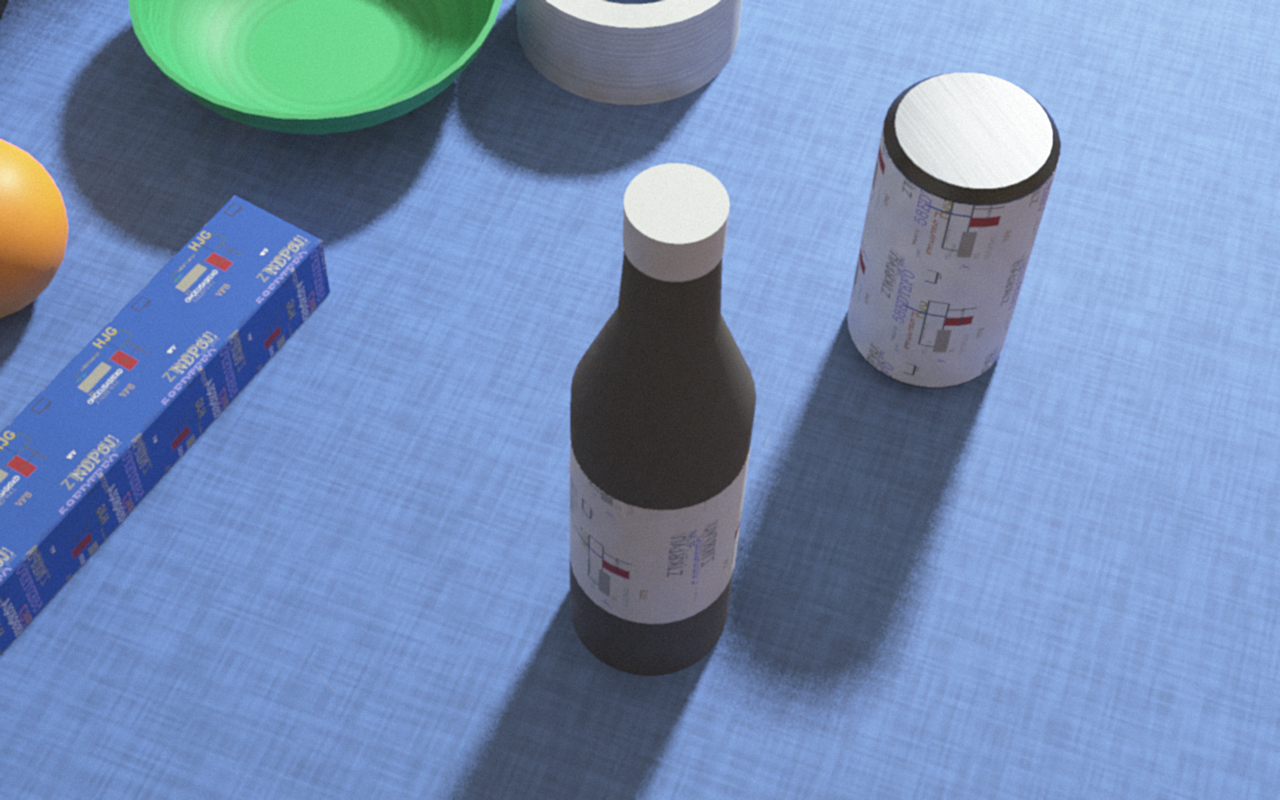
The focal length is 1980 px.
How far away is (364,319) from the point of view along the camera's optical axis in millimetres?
825

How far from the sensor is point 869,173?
881 millimetres

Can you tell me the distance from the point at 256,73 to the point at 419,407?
200 mm

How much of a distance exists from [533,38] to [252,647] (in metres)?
0.318

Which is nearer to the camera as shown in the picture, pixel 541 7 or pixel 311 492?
pixel 311 492

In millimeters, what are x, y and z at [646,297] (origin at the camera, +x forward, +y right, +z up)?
(578, 2, 30)

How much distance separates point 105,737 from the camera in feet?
2.338

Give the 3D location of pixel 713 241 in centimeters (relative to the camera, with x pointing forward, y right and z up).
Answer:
(56.0, 2.1, 4.5)

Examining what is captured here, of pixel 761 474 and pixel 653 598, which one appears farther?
pixel 761 474

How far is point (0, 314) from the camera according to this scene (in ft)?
2.617

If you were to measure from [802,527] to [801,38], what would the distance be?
0.269 metres

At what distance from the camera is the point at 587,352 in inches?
24.89

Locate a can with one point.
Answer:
(950, 227)

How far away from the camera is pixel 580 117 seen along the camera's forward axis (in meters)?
0.896

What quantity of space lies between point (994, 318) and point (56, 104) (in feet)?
1.405

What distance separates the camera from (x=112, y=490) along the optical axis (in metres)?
0.747

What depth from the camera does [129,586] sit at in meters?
0.749

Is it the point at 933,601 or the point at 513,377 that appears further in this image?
the point at 513,377
